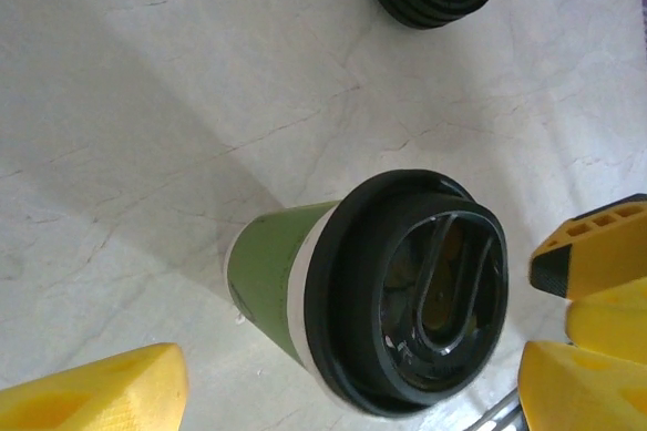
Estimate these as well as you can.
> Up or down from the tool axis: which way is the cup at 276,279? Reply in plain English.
Move down.
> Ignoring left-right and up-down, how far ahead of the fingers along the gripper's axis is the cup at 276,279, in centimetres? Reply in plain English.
Still 6.9 centimeters.
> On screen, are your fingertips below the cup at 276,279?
Yes.
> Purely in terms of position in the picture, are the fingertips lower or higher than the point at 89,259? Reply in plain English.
In the picture, the fingertips appear lower than the point at 89,259.
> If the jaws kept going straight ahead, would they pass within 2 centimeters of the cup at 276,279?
No.
